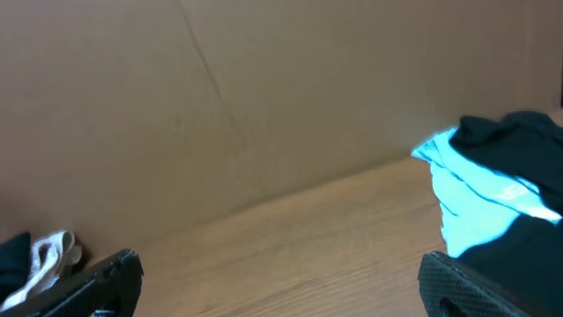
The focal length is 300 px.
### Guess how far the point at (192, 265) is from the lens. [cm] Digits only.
58.4

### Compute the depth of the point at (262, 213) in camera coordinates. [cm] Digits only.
66.1

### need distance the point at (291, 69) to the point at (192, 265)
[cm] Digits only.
42.7

